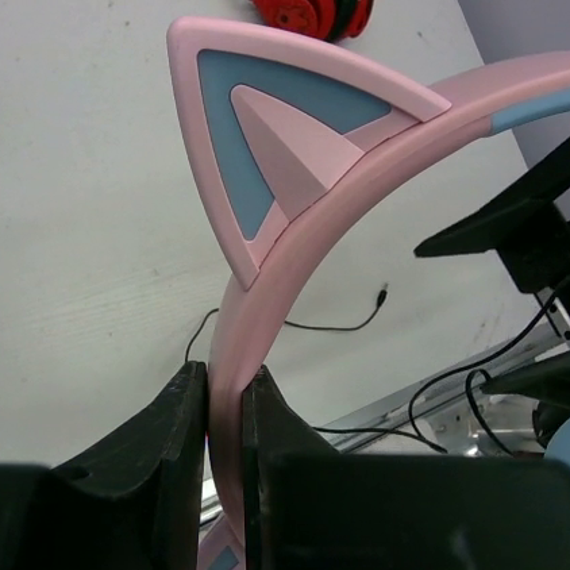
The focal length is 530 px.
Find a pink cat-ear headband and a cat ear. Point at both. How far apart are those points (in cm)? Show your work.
Pink cat-ear headband: pixel (303, 131), depth ≈ 9.6 cm
Cat ear: pixel (282, 108), depth ≈ 9.4 cm
Difference in the image plane ≈ 0.5 cm
Depth difference = 9.6 − 9.4 = 0.2 cm
Total distance = √(difference in the image plane² + depth difference²) = √(0.5² + 0.2²) = 0.5 cm
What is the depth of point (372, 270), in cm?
62.6
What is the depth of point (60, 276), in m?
0.493
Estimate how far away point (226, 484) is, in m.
0.129
